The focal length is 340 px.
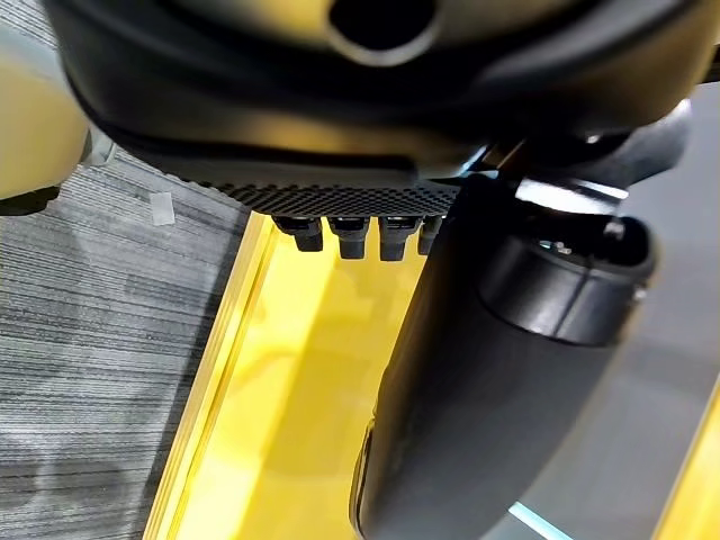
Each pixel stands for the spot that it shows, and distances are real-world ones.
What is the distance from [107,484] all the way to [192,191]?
0.44 m

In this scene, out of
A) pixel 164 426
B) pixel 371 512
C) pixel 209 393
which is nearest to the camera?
pixel 371 512

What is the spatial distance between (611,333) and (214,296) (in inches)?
21.72

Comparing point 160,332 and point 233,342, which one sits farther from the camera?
point 160,332

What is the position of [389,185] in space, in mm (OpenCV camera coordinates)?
(2, -18, 62)

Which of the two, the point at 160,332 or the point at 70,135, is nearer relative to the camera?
the point at 70,135

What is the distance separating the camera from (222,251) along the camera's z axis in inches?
20.36

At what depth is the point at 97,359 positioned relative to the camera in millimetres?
445

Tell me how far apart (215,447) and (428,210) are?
40.7 centimetres

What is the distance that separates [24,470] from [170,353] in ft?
0.70

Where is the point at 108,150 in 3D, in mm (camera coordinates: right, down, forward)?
(-189, -93, 239)

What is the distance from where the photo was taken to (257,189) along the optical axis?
6.9 centimetres

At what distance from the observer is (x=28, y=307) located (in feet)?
1.29

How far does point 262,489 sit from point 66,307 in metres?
0.33

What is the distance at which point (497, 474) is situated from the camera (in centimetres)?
6.3

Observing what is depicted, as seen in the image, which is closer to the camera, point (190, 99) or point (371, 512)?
point (190, 99)

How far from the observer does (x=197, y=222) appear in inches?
19.08

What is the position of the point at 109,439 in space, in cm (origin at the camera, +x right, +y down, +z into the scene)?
(-37.7, 22.0, 47.7)

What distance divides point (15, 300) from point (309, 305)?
33.4 cm

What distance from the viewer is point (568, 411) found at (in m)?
0.06

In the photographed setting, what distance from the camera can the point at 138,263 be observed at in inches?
17.70

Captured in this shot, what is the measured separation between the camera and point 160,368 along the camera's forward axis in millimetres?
498

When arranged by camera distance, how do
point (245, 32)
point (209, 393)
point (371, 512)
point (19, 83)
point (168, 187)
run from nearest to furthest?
point (245, 32), point (371, 512), point (19, 83), point (209, 393), point (168, 187)
